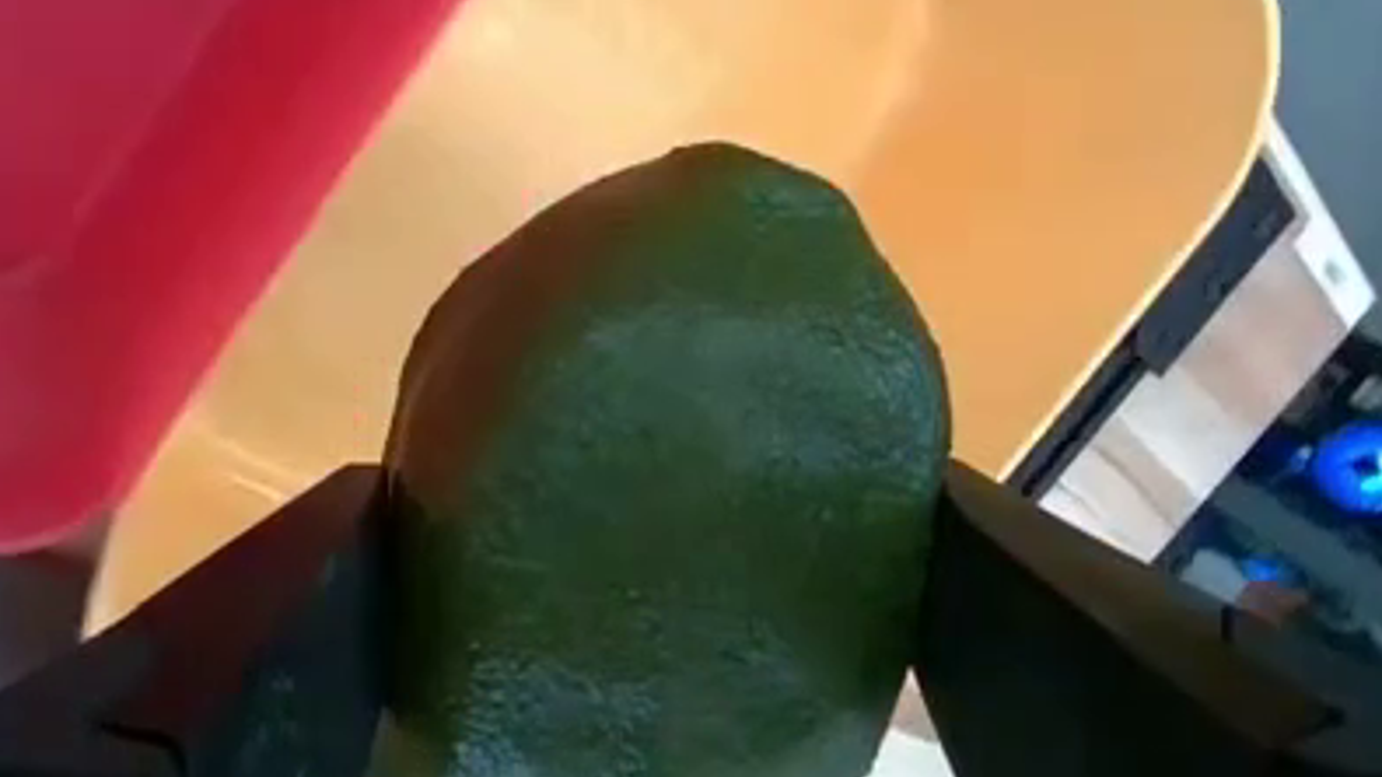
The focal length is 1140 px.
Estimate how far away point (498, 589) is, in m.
0.091
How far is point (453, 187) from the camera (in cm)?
23.3
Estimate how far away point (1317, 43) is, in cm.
152.9
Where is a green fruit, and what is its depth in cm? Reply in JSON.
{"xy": [666, 460], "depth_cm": 9.1}
